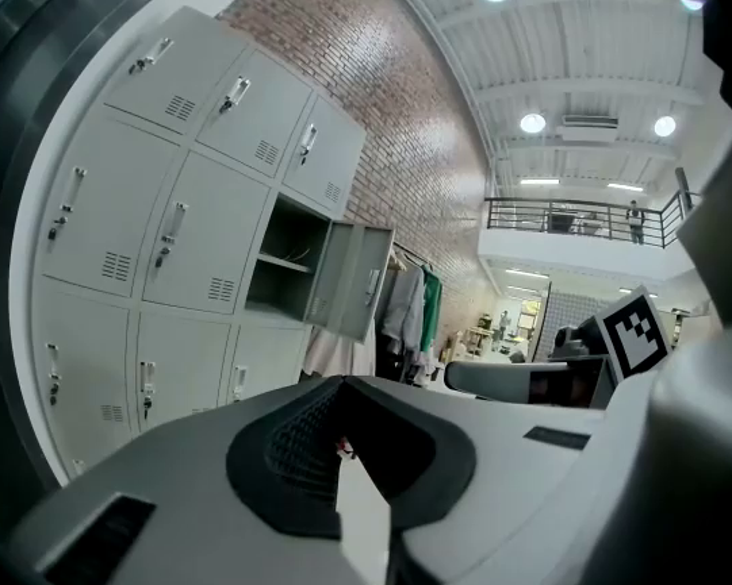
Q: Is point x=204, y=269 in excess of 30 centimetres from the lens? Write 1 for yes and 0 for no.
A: 1
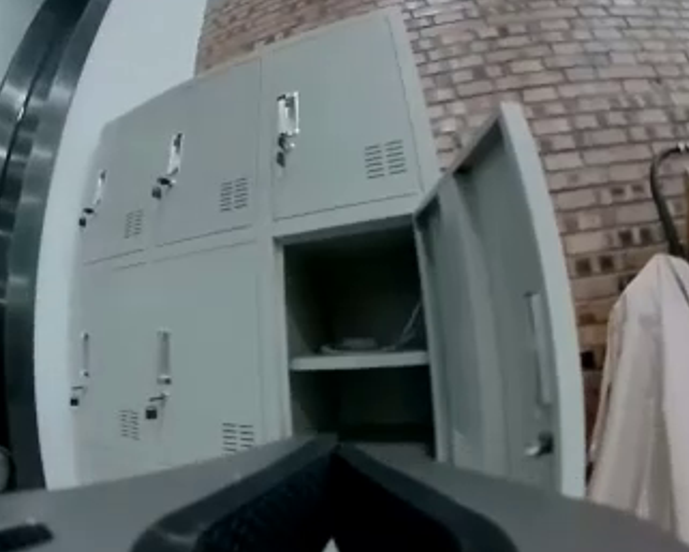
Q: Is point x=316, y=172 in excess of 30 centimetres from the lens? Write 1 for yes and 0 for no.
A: 1
